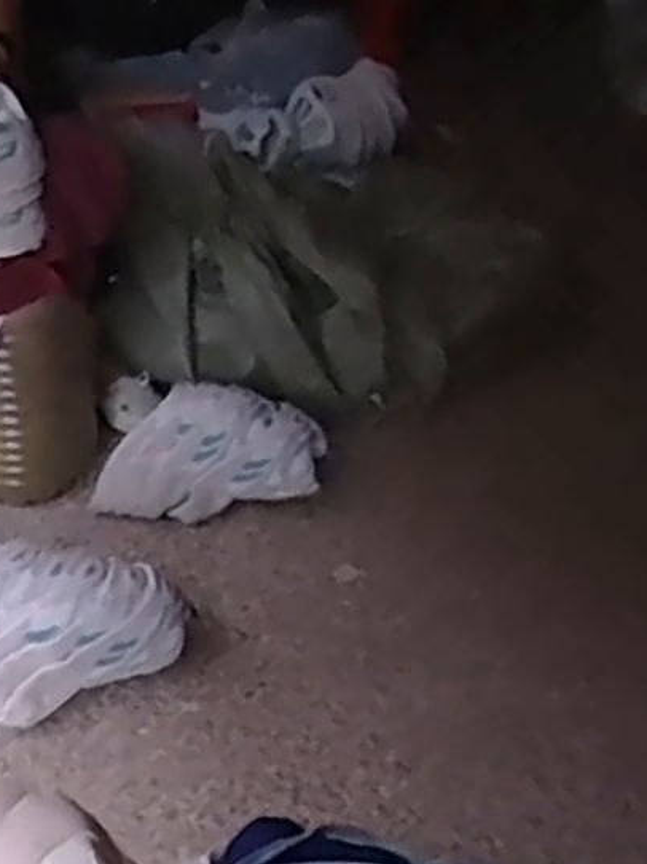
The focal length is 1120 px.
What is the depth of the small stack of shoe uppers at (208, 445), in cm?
144.7
